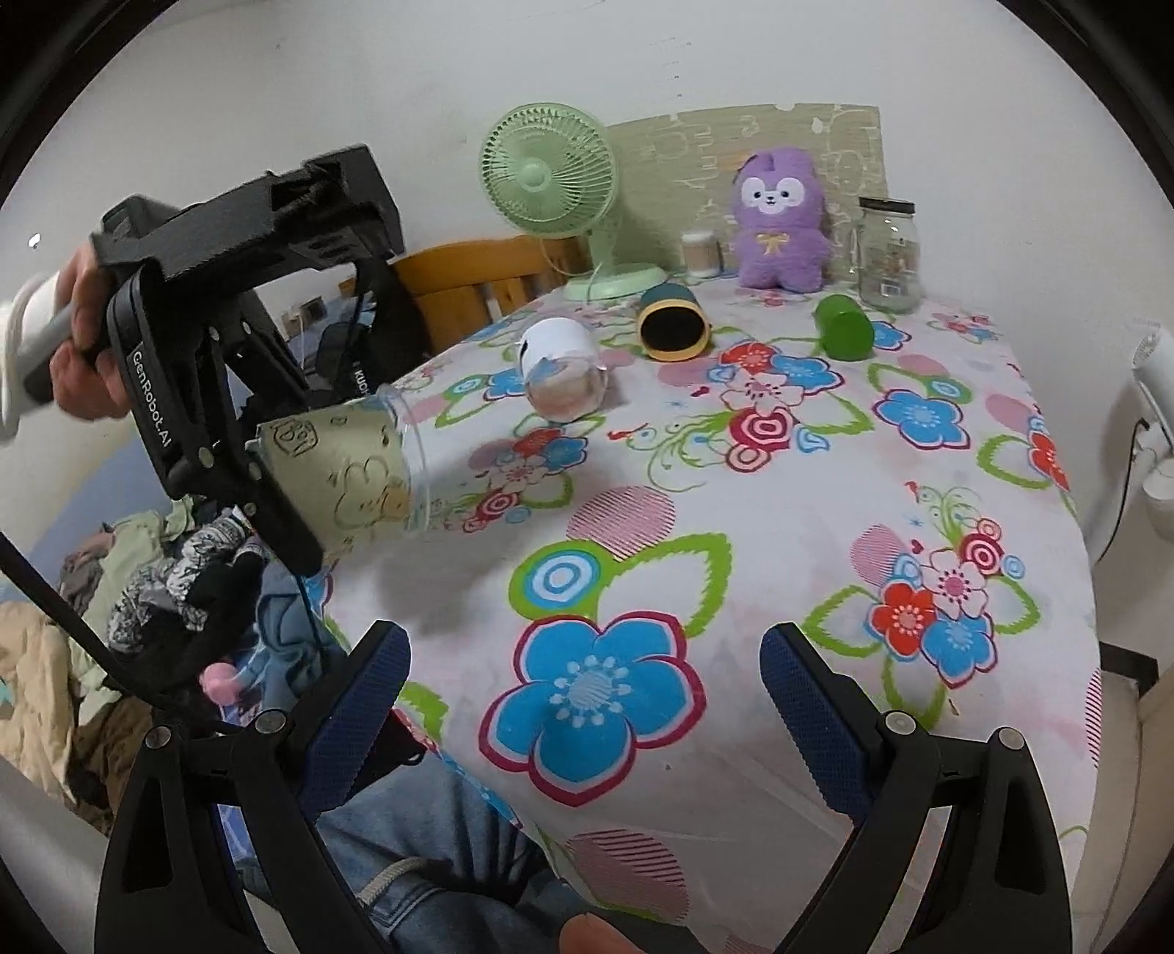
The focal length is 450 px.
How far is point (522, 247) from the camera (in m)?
0.80
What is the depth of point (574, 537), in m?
0.25
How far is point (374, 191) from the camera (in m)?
0.12
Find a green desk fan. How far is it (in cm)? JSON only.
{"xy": [551, 169], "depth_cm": 48.7}
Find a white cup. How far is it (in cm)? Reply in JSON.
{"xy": [562, 368], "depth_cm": 31.3}
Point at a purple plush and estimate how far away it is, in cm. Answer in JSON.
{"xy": [778, 221], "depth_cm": 47.0}
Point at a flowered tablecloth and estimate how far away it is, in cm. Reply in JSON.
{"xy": [734, 514], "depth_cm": 23.2}
